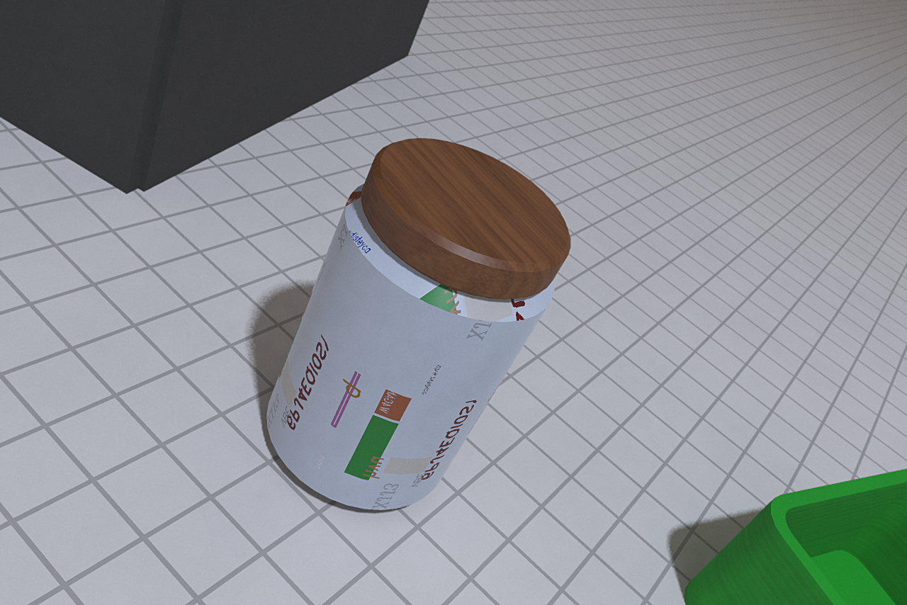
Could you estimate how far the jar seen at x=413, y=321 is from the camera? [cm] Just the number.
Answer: 25.2
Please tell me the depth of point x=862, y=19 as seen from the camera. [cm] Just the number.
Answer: 211.6
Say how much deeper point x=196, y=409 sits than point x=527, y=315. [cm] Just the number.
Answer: 5.5
